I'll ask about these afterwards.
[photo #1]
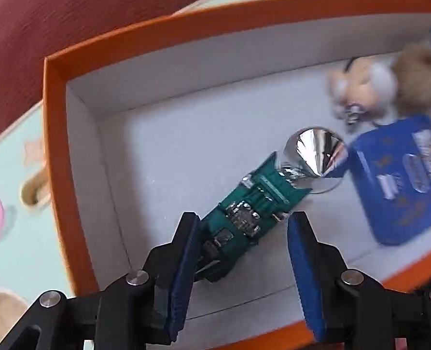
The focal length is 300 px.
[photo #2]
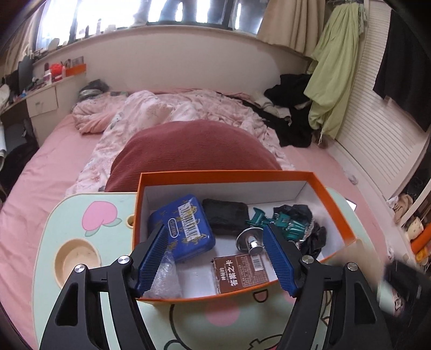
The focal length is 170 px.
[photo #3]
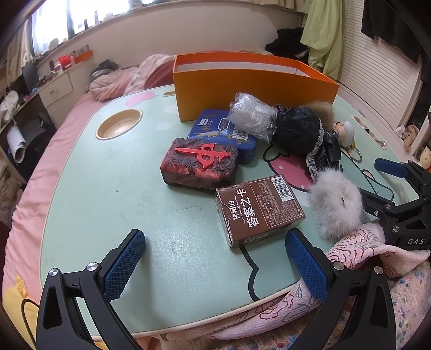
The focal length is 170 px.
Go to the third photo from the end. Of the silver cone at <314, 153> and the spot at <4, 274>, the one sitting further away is the spot at <4, 274>.
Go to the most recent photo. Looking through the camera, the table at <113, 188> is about 0.14m away.
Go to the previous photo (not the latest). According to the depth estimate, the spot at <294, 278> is 0.06m from the camera.
